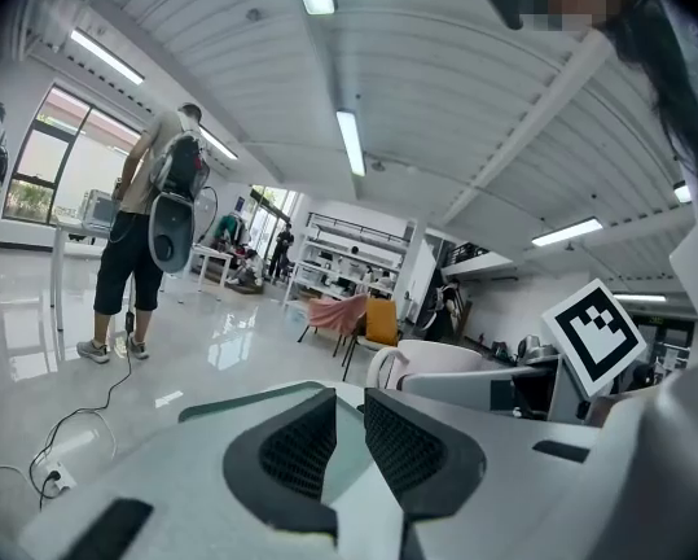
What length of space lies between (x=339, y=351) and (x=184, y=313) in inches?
79.43

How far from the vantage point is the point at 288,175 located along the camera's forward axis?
4.16m

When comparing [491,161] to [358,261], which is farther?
[358,261]

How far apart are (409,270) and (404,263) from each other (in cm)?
16.8

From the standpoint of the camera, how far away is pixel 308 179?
409.8cm

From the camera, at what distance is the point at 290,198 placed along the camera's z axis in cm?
530.0

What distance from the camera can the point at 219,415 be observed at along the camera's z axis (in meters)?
0.26

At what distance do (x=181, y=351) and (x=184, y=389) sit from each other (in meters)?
0.48

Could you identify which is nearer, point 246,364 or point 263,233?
point 246,364

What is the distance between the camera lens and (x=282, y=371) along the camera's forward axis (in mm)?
1614

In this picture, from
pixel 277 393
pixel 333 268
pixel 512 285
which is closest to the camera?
pixel 277 393

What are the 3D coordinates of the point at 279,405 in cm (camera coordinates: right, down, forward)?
(-14.7, 25.9, 34.8)

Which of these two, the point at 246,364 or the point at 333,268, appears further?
the point at 333,268

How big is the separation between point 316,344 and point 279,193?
443.9cm

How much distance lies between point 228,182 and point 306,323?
4.10 meters

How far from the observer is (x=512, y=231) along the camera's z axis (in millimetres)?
3068

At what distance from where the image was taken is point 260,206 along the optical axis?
16.150 ft

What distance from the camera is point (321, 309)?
7.741 feet

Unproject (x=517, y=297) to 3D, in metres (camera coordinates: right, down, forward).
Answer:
(4.617, 0.409, 4.381)

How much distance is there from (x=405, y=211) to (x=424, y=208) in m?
0.39

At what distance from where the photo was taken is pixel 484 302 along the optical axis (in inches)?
217.71

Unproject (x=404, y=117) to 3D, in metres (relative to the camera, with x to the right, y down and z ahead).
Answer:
(0.614, -1.827, 1.815)

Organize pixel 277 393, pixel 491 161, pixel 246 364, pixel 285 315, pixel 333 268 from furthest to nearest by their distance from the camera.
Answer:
pixel 333 268
pixel 285 315
pixel 491 161
pixel 246 364
pixel 277 393
